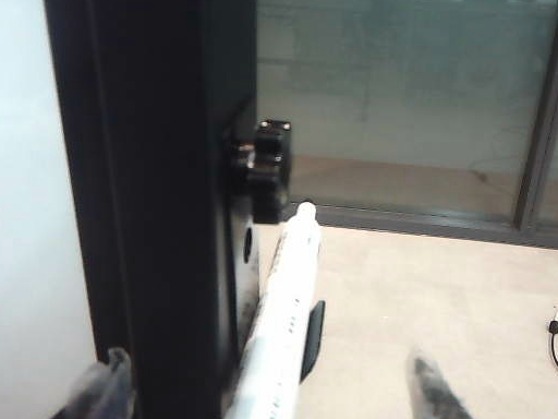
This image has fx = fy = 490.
1. how far r the fingers from the pen at [282, 319]
34 mm
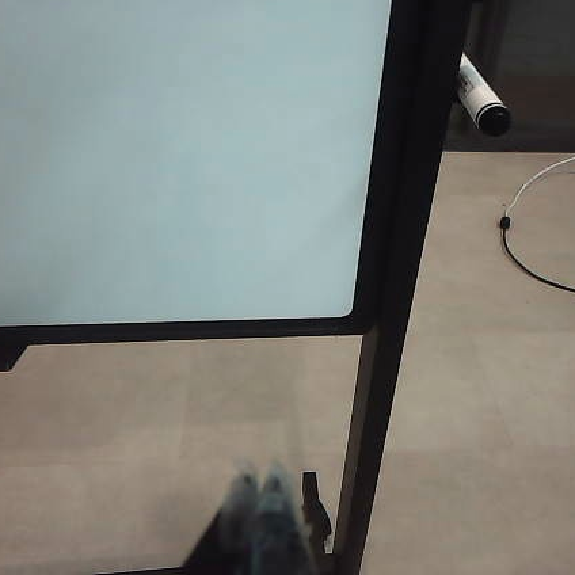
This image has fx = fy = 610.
2. how far r the fingers from the black upright frame post at [396, 236]
285 mm
